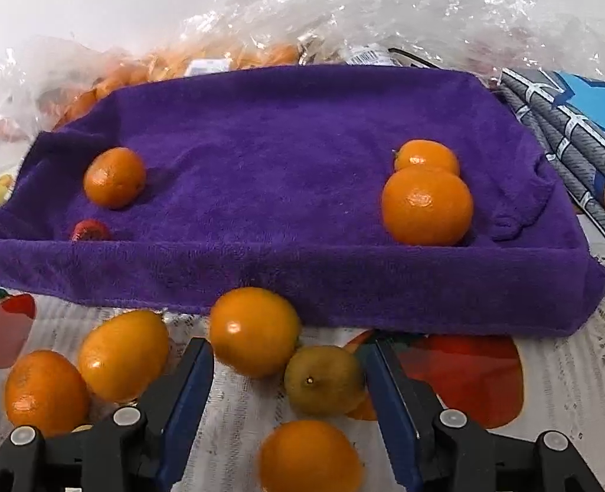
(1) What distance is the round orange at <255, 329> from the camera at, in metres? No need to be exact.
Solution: 0.12 metres
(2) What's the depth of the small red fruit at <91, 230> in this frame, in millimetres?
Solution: 172 millimetres
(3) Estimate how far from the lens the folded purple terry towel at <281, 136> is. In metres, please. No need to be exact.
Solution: 0.25 metres
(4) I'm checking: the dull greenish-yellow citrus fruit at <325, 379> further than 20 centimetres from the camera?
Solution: Nope
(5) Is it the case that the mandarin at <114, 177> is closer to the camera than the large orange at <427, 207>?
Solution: Nope
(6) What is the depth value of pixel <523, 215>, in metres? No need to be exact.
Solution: 0.17 metres
